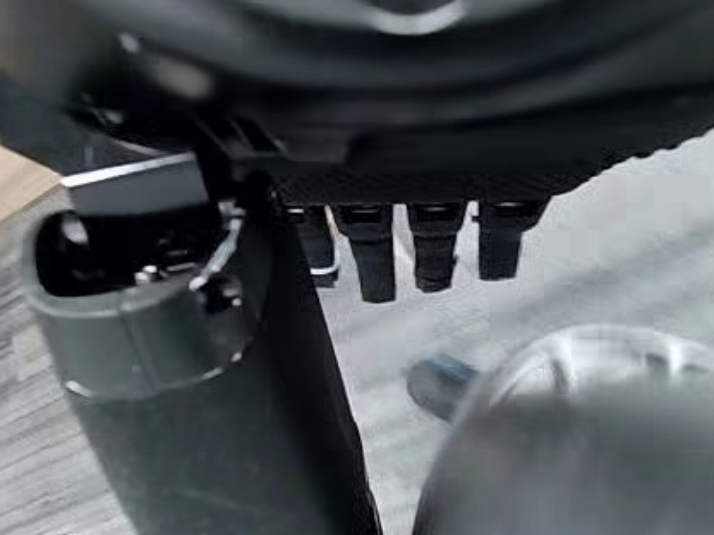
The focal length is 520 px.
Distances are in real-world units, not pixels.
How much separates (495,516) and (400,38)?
72mm

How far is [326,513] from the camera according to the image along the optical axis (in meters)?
0.07

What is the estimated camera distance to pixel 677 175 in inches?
20.36

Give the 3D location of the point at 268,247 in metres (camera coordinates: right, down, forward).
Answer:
(-0.011, -0.002, 0.064)

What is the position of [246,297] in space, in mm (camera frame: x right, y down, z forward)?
(-12, 4, 59)

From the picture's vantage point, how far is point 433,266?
158mm

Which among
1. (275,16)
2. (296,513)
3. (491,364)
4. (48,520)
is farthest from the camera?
(48,520)

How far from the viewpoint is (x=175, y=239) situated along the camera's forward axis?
0.208 feet

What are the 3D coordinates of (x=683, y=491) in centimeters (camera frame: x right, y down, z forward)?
(5.2, 3.5, 7.7)

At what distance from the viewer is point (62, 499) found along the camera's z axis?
0.70 meters

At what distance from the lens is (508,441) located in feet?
0.26

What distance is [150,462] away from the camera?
0.203ft

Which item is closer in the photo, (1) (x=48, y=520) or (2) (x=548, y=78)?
(2) (x=548, y=78)

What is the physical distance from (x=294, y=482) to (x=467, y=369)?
1.598 ft

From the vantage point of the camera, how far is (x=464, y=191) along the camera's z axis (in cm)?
7.9

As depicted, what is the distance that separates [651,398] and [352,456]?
0.153 ft

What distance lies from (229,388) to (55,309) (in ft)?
0.06

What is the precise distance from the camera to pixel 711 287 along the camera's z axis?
0.48 meters

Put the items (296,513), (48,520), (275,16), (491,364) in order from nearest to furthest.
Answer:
1. (275,16)
2. (296,513)
3. (491,364)
4. (48,520)

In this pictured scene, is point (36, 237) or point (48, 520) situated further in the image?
point (48, 520)

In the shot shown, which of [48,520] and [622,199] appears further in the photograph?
[48,520]

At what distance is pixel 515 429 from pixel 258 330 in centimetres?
4.5

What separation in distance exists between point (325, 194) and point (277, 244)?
0.049ft
